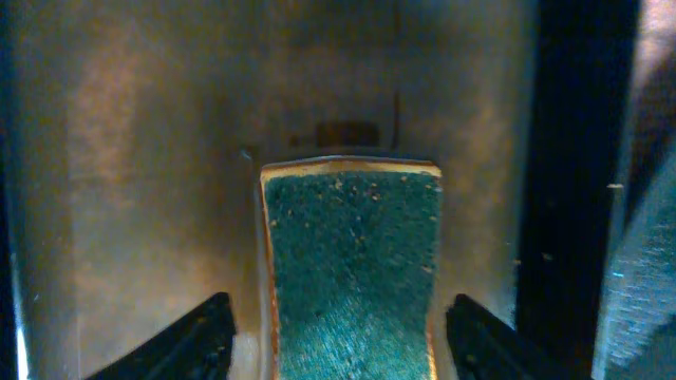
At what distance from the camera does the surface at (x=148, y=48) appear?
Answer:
Approximately 0.113 metres.
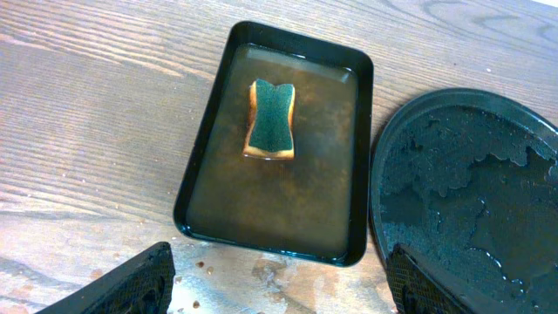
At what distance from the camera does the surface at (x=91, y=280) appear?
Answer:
Approximately 0.257 metres.
